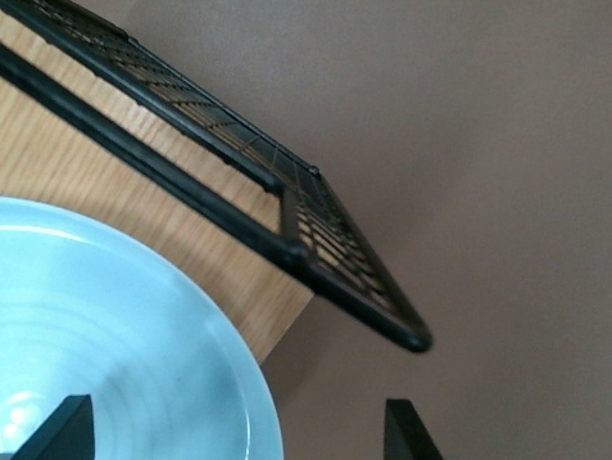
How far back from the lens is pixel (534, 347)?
Looks like 36.1 cm.
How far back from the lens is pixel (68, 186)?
16.1 cm, roughly.
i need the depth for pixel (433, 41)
It's 31.2 cm away.
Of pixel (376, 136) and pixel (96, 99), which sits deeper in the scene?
Pixel (376, 136) sits farther back.
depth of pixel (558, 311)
I'd say 35.6 cm.
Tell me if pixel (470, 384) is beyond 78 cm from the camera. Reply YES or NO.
NO
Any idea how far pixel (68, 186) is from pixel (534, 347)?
roughly 32.8 cm
